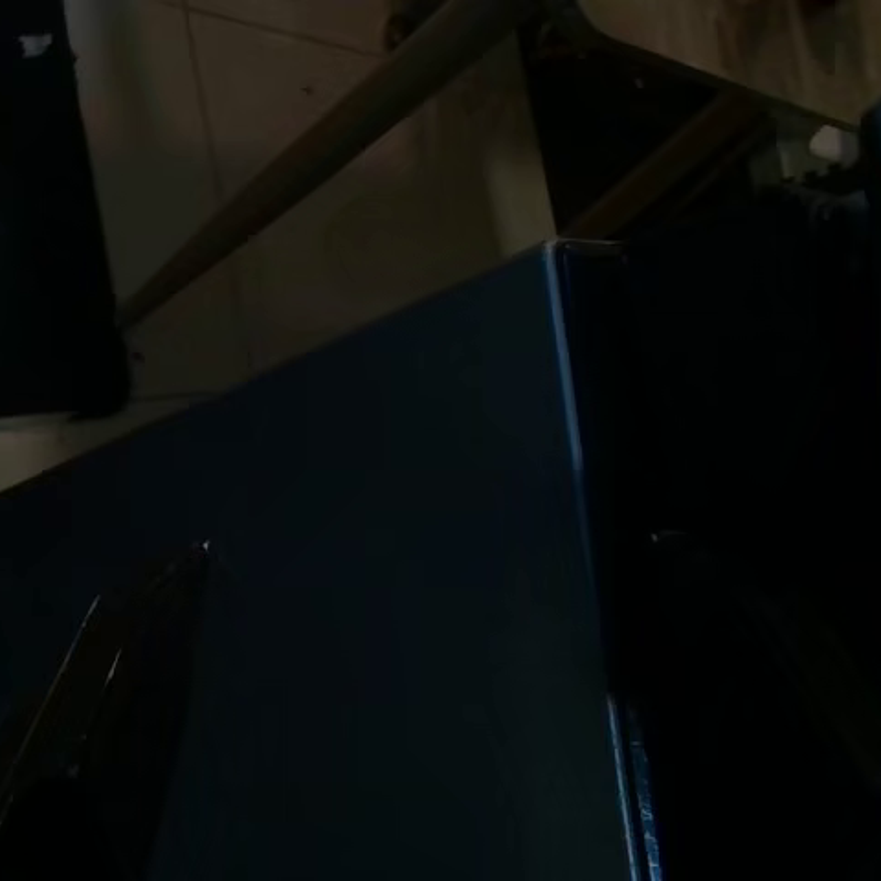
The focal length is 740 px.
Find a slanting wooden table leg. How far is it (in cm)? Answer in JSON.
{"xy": [465, 28], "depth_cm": 53.1}
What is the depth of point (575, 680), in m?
0.16
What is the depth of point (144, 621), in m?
0.09
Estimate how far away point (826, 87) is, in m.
0.57
